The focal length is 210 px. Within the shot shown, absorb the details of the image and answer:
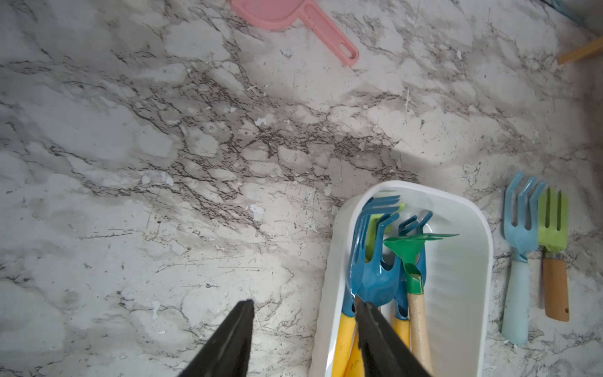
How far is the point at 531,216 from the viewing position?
0.32m

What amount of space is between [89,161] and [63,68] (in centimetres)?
7.7

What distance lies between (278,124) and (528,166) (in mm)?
392

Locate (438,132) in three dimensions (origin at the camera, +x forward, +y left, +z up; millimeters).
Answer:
(285, -181, 75)

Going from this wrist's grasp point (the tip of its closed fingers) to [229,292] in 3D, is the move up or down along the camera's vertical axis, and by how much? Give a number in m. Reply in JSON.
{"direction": "down", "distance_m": 0.044}

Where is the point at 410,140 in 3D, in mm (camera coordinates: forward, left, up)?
(273, -137, 62)

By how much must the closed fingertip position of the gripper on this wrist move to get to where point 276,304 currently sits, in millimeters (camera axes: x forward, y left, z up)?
(127, 29, -61)

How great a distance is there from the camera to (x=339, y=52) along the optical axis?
0.24m

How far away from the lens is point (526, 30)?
1.111ft

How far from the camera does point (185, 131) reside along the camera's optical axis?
0.20m

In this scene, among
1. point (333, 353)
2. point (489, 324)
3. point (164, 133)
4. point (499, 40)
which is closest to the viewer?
point (333, 353)

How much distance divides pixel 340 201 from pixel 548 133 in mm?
384

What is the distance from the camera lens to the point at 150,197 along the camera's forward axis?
196 millimetres

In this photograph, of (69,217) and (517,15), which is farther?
(517,15)

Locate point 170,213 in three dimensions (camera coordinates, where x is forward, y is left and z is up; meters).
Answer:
(0.200, 0.126, -0.019)

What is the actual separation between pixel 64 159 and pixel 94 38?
10.4 centimetres

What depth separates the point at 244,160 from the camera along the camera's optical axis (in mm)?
218

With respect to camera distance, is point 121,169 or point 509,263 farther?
point 509,263

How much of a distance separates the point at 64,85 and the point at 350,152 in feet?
0.90

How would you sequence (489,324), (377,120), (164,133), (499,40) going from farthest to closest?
(499,40) → (489,324) → (377,120) → (164,133)

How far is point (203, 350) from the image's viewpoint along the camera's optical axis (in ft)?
0.21

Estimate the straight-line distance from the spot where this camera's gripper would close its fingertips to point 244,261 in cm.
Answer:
13.5

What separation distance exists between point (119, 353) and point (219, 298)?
89 millimetres

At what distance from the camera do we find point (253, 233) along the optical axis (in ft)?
0.72

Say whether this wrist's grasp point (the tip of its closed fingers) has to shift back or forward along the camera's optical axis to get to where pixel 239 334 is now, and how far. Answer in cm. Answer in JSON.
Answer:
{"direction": "back", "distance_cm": 1.7}

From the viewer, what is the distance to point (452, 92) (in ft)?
0.96

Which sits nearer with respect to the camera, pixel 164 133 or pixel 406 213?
pixel 164 133
